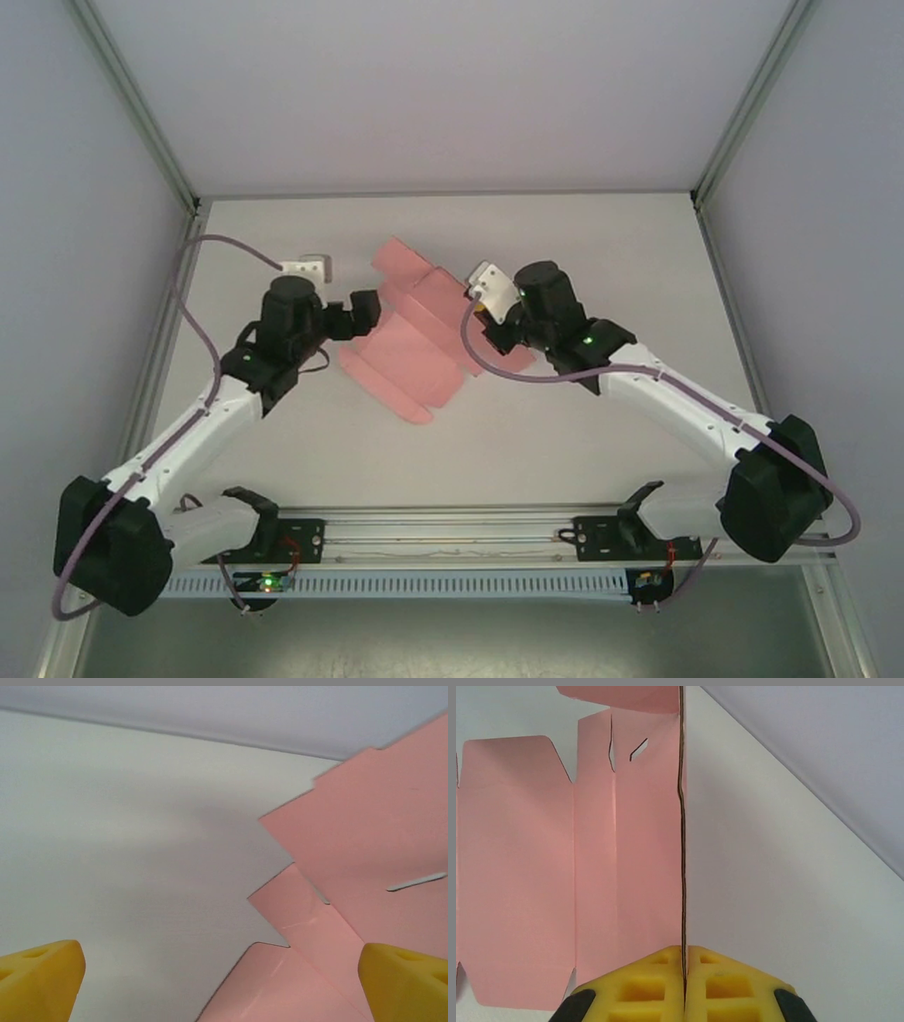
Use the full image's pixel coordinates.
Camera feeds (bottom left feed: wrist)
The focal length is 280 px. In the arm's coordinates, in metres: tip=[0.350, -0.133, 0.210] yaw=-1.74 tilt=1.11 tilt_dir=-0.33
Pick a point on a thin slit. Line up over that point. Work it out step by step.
Thin slit: at (417, 882)
Where the gripper would land: (158, 1013)
Offset right in the picture ≈ 0.122 m
Offset up in the picture ≈ 0.056 m
Picture right, in the arm's axes = (cos(yaw), sin(yaw)) = (cos(-1.74), sin(-1.74)) = (-0.168, -0.986)
Picture up, in the arm's axes = (-sin(yaw), cos(yaw)) = (0.986, -0.168)
Move = offset right × picture right + offset up × picture up = 0.122 × (-0.168, -0.986) + 0.056 × (0.986, -0.168) = (0.035, -0.130) m
Goal = tip + move = (0.350, -0.133) + (0.035, -0.130) = (0.385, -0.263) m
Distance to move = √(0.035² + (-0.130)²) = 0.135 m
Lined up before moving (within 0.02 m)? 0.135 ≥ 0.02, so no
